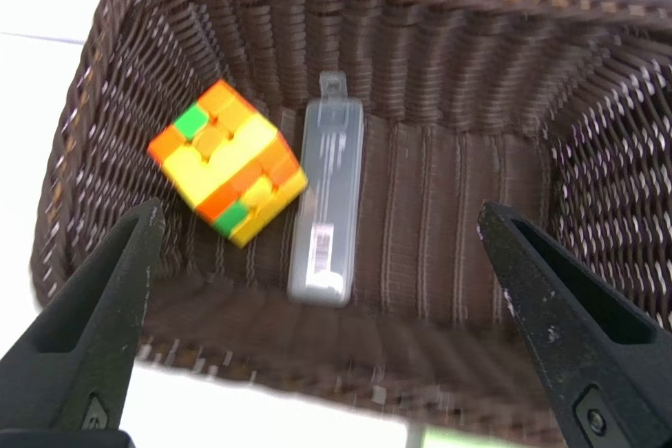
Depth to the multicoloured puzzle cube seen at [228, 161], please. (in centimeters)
~22.8 cm
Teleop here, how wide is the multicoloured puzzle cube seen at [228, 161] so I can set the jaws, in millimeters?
~79 mm
